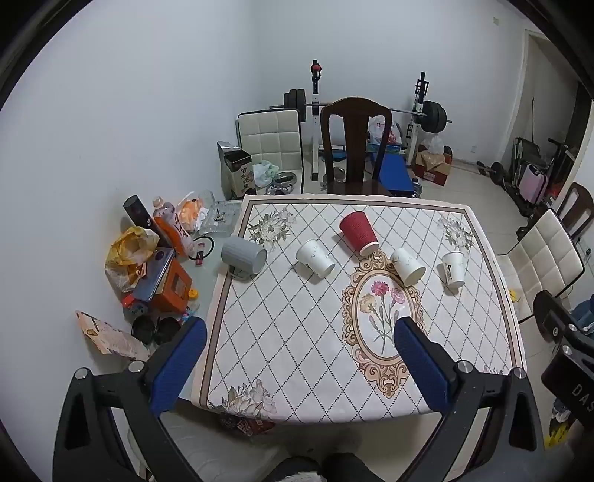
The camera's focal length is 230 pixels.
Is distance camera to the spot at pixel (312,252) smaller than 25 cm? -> no
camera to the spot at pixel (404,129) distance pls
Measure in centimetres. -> 208.7
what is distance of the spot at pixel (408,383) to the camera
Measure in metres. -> 0.414
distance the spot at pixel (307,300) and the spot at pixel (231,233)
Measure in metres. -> 0.350
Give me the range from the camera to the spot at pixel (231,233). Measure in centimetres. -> 73.7
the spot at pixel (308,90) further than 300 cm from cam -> no
